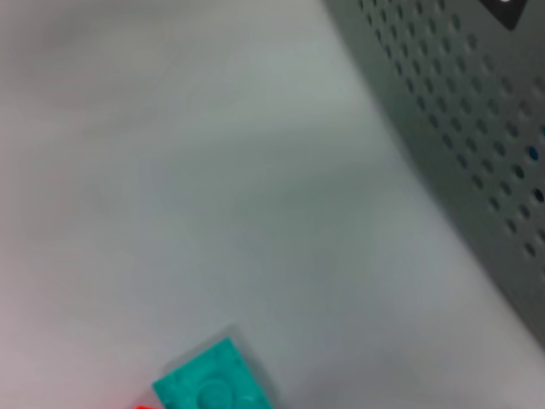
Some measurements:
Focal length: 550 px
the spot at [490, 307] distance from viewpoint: 216 millimeters
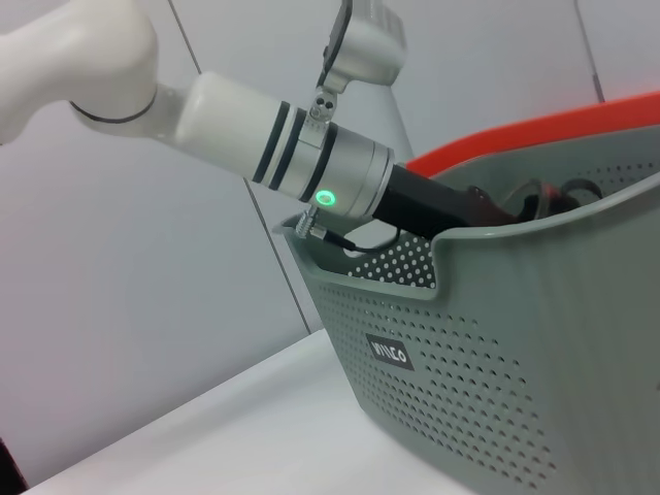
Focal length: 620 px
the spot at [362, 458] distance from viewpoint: 506 millimeters
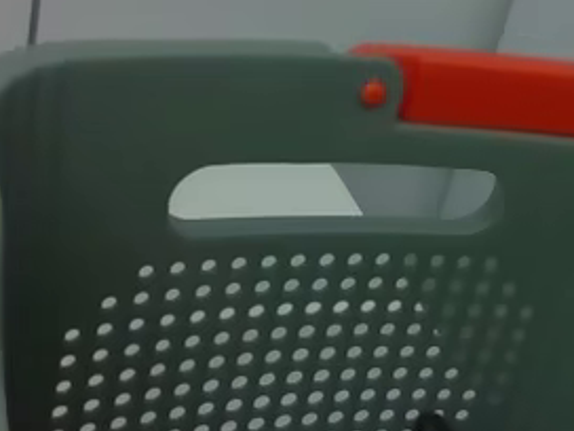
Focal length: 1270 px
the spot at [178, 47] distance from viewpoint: 360 millimeters
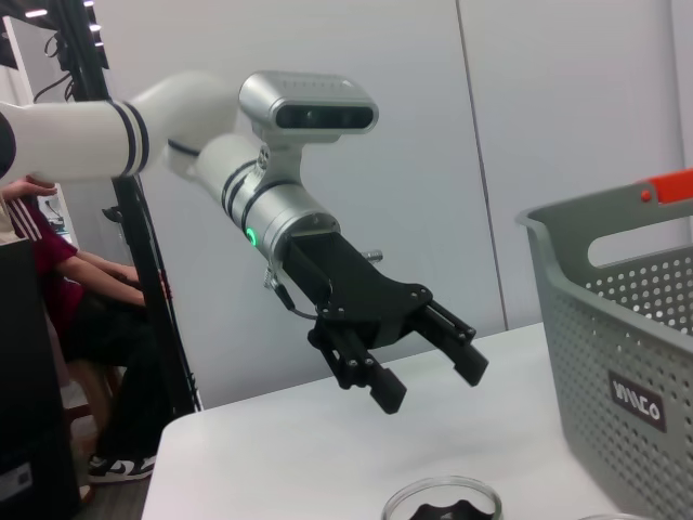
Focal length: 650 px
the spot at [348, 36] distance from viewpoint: 729 millimeters
